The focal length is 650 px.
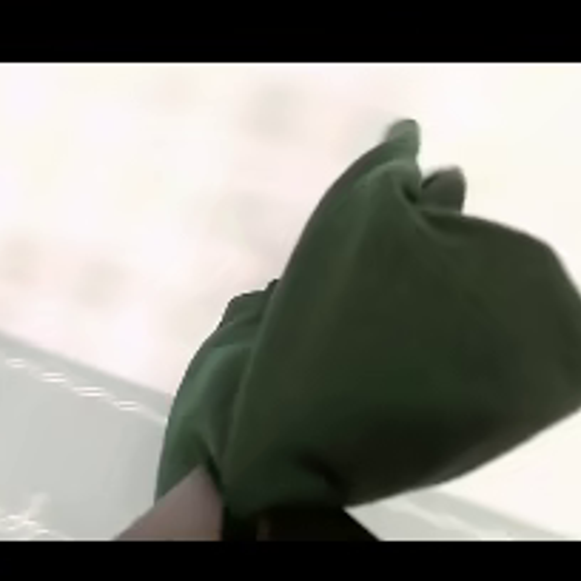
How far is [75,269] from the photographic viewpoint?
19.57 inches

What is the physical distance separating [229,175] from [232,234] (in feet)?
0.141

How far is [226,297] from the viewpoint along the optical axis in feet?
1.560

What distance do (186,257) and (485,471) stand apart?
256 mm

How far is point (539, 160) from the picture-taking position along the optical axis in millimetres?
437

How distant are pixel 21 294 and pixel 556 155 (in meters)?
0.396

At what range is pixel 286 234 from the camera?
1.534 ft

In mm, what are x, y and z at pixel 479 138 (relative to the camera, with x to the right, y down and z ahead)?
(122, -98, 444)

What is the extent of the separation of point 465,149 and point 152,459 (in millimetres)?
311

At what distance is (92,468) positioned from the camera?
0.488 m

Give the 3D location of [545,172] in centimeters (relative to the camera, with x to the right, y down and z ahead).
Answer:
(16.1, -7.4, 43.6)

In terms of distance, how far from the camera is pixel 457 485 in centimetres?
44.3

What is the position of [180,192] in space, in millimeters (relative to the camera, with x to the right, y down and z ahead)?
(-81, -73, 483)

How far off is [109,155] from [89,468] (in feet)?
0.792

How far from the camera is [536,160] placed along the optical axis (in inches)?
17.22

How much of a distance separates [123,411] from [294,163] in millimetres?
223

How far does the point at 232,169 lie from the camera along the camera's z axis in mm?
476

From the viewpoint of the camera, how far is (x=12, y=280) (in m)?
0.506
